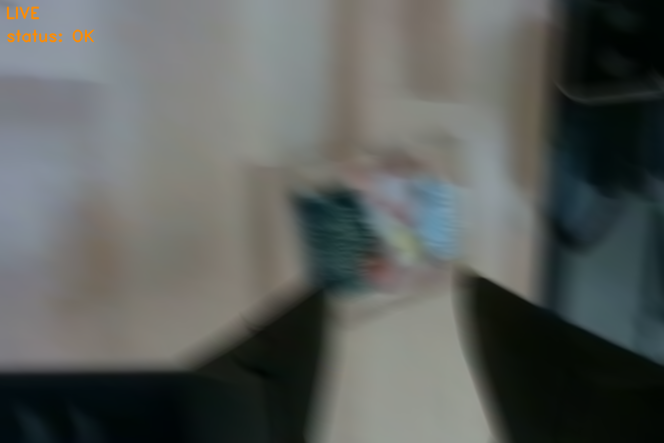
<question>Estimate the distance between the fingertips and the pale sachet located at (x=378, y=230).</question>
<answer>5.8 cm</answer>
